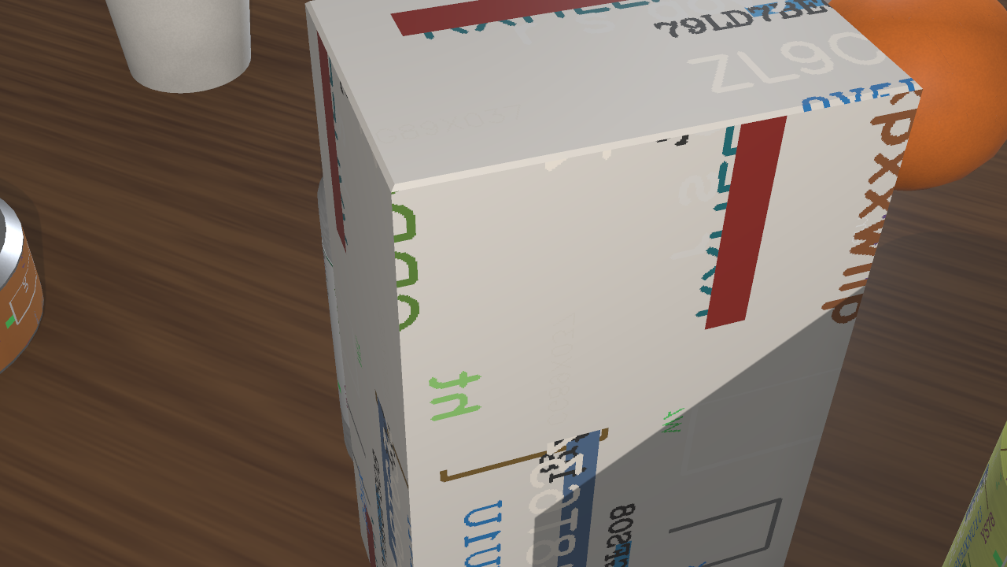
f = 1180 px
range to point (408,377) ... 203 millimetres
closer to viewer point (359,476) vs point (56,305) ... point (359,476)
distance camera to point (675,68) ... 202 millimetres
